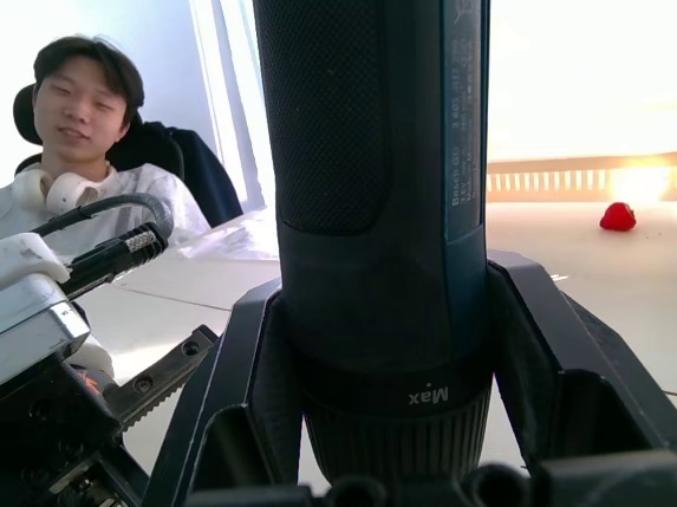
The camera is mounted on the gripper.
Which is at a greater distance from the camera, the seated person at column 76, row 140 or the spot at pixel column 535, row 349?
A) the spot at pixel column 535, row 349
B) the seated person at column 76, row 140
B)
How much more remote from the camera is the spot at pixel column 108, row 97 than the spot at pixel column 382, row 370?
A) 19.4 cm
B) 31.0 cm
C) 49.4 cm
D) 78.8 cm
D)
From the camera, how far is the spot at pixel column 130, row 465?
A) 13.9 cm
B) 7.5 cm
A)
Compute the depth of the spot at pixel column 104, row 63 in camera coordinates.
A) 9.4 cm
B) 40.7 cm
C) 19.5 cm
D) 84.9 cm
D)
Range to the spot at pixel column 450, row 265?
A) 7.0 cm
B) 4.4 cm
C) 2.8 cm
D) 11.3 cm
A)
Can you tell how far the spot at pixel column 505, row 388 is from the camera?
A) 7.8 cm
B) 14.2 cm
A)
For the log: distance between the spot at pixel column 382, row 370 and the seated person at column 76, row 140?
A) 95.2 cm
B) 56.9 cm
A)
